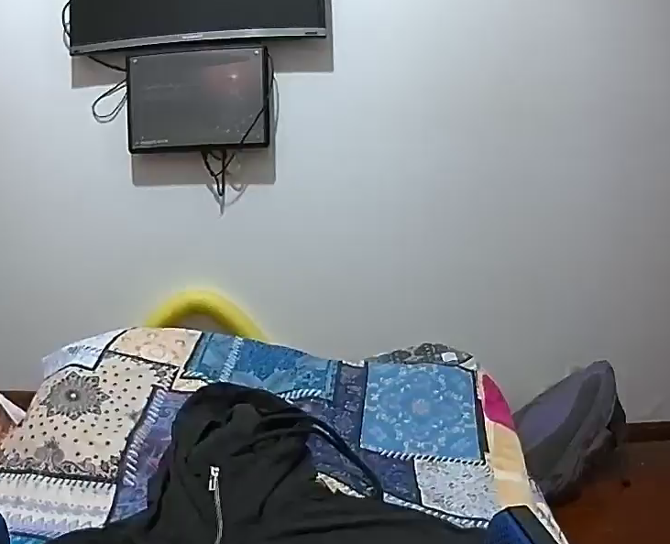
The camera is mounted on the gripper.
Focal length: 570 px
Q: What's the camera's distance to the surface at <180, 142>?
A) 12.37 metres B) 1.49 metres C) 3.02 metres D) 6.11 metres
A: B
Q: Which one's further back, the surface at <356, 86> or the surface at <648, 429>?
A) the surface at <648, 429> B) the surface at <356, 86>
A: A
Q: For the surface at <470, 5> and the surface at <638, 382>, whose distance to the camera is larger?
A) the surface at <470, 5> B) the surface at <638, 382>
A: B
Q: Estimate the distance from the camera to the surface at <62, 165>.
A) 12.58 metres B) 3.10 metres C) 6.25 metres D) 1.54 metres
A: D
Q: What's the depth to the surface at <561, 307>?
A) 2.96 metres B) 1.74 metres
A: B
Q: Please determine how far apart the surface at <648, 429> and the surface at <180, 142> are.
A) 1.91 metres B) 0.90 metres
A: A
